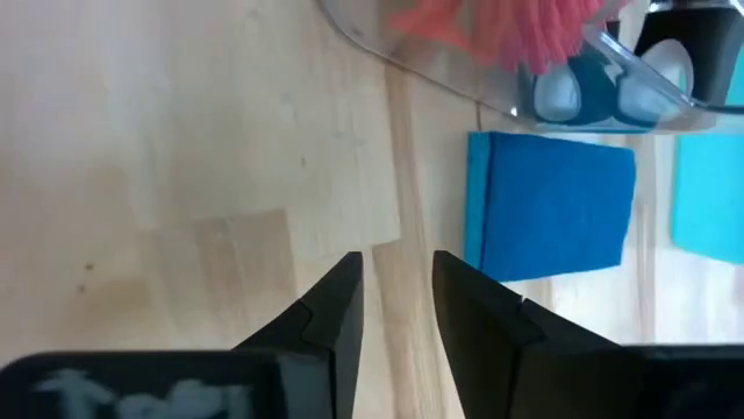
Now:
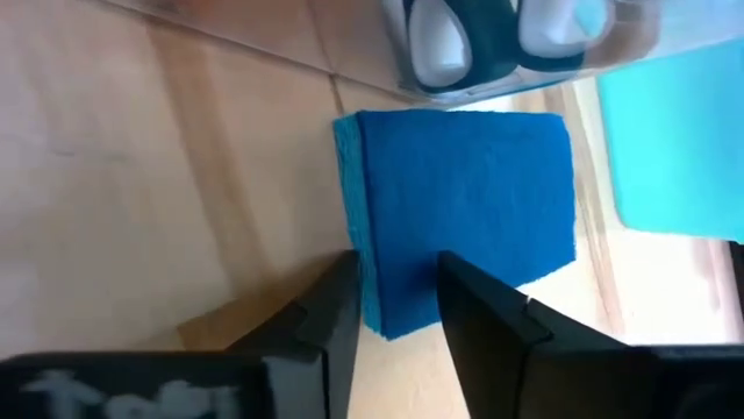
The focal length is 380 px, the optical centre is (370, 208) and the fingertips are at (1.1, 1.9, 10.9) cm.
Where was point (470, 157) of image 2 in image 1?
[561, 172]
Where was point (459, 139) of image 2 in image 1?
[558, 161]
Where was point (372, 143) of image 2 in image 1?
[499, 152]
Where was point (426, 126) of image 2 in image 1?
[535, 146]
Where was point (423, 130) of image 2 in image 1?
[533, 149]
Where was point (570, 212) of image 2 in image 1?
[623, 227]
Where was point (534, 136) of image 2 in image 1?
[612, 164]
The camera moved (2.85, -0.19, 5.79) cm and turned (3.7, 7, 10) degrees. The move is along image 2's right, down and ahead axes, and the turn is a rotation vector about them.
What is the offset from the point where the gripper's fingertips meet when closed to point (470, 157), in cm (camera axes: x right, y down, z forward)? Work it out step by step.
Same point in image 1: (561, 172)
Lens distortion: small
Without the rotation = (561, 172) rotated by (-3.7, -7, -10) degrees = (499, 171)
Disparity in x = 499 - 470 = 29 px
Pixels from centre = 499 - 370 = 129 px
Depth = (focal length * move right - pixels from centre * move ahead) / disparity = (380 * 2.85 - 129 * 5.79) / 29 = (1083 - 746.91) / 29 = 336.09 / 29 = 11.6 cm
Right of the camera = (x - centre x) * depth / focal length = (470 - 370) * 11.6 / 380 = 3.1 cm
Down from the camera = (y - centre y) * depth / focal length = (157 - 208) * 11.6 / 380 = -1.6 cm
Offset = (right, down, depth) - fingertips = (3.1, -1.6, 11.6) - (1.1, 1.9, 10.9) = (2.0, -3.5, 0.7) cm
Is that point where the fingertips would close? no
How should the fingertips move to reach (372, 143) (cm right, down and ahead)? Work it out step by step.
Same point in image 1: (499, 152)
Lens distortion: small
Without the rotation = (499, 152) rotated by (-3.7, -7, -10) degrees = (439, 161)
Disparity in x = 439 - 372 = 67 px
Pixels from centre = 439 - 370 = 69 px
Depth = (focal length * move right - pixels from centre * move ahead) / disparity = (380 * 2.85 - 69 * 5.79) / 67 = (1083 - 399.51) / 67 = 683.49 / 67 = 10.2 cm
Right of the camera = (x - centre x) * depth / focal length = (372 - 370) * 10.2 / 380 = 0.1 cm
Down from the camera = (y - centre y) * depth / focal length = (143 - 208) * 10.2 / 380 = -1.7 cm
Offset = (right, down, depth) - fingertips = (0.1, -1.7, 10.2) - (1.1, 1.9, 10.9) = (-1.0, -3.6, -0.7) cm
Is that point where the fingertips would close? no
